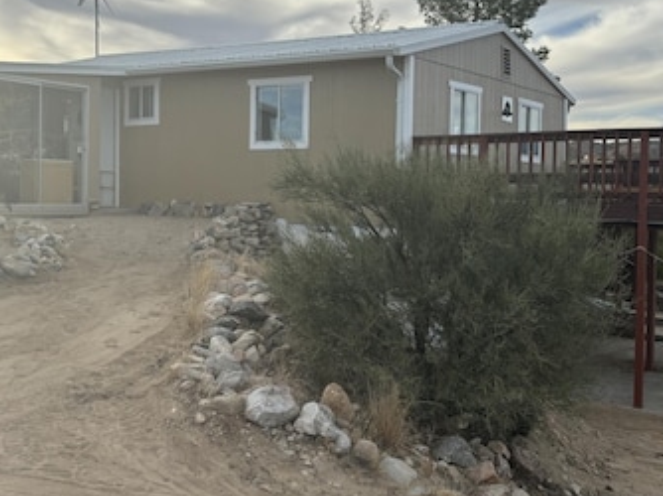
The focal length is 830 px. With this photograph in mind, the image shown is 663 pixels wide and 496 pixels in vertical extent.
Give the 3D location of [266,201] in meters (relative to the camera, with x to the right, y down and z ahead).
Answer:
(-1.11, -0.80, 14.13)

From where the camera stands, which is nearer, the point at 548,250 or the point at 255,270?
the point at 548,250

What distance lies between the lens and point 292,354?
6.85m

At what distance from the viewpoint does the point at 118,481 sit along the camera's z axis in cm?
485

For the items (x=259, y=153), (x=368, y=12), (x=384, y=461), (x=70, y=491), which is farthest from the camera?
(x=368, y=12)

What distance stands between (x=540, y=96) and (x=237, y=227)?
8772mm

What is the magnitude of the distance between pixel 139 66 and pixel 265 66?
9.23ft

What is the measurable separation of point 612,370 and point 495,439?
6.03m

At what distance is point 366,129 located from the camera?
13.3 meters

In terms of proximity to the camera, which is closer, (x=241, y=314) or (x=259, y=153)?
(x=241, y=314)

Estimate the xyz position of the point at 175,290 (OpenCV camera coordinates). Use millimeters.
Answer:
(-1808, 490, 9576)

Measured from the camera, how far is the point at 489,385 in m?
6.31

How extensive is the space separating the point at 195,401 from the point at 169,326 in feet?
6.96

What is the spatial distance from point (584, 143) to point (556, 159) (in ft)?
1.27

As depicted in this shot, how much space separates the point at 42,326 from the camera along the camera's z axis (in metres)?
8.07

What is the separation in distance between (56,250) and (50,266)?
0.66 meters

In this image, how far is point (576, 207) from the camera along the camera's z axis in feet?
24.5

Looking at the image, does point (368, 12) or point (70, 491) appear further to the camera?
point (368, 12)

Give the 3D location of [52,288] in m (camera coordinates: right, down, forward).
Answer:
(-3.32, 0.48, 9.76)

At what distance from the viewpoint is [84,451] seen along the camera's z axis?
519cm

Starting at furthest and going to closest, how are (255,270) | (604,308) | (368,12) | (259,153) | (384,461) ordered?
(368,12) > (259,153) > (255,270) > (604,308) > (384,461)

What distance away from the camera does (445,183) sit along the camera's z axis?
6.82m

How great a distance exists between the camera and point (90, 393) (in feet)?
20.3
